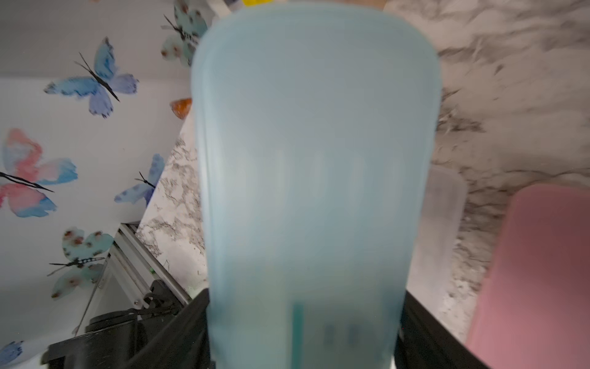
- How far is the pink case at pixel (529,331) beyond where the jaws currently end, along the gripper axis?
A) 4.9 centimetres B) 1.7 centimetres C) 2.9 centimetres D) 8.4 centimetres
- A)
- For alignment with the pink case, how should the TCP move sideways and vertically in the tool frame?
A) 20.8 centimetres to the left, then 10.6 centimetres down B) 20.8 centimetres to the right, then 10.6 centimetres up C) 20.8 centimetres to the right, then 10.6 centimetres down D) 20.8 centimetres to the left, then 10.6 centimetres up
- C)
